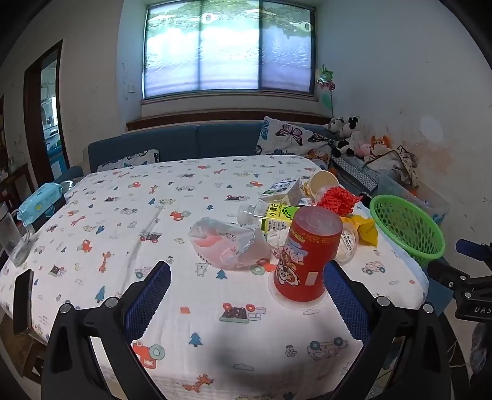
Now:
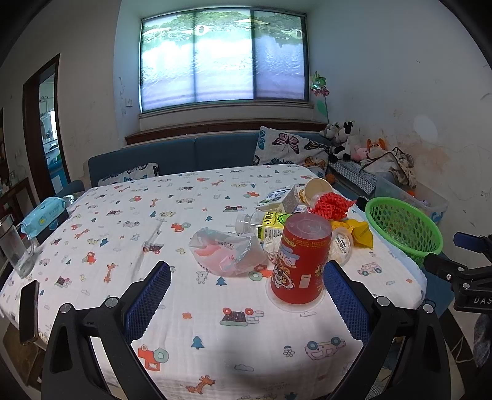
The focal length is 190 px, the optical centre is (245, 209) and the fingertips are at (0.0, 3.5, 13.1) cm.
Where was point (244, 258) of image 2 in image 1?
[246, 251]
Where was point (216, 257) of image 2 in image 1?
[217, 249]
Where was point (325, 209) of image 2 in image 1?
[332, 203]
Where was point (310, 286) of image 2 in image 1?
[316, 284]
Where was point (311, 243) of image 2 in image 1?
[322, 239]
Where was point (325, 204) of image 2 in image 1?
[331, 198]
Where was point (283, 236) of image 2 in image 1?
[292, 230]
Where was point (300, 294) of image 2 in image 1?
[305, 292]
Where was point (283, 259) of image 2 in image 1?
[289, 254]
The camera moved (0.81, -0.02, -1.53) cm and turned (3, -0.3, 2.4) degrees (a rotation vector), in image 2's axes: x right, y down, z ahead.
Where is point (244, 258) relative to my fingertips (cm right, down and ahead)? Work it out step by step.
In image 1: (246, 251)
Lens distortion: small
Without the rotation = (246, 251) rotated by (-3, 0.3, -2.4) degrees = (249, 261)
Disparity in x = 249 − 244 = 5 px, too small to triangulate
Estimated depth ≈ 26.6 cm
Right of the camera ≈ -0.2 cm
Down from the camera ≈ 7.1 cm
Offset = (right, down, depth) − fingertips = (-0.2, 7.1, 26.6) − (0.0, 3.5, 13.1) = (-0.2, 3.6, 13.5) cm
Between the fingers? no
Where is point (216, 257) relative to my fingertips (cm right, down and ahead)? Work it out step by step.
In image 1: (217, 249)
Lens distortion: small
Without the rotation = (217, 249) rotated by (-3, 0.3, -2.4) degrees = (220, 261)
Disparity in x = 220 − 216 = 4 px, too small to triangulate
Estimated depth ≈ 29.2 cm
Right of the camera ≈ -4.6 cm
Down from the camera ≈ 7.7 cm
Offset = (right, down, depth) − fingertips = (-4.6, 7.7, 29.2) − (0.0, 3.5, 13.1) = (-4.6, 4.2, 16.1) cm
Between the fingers? no
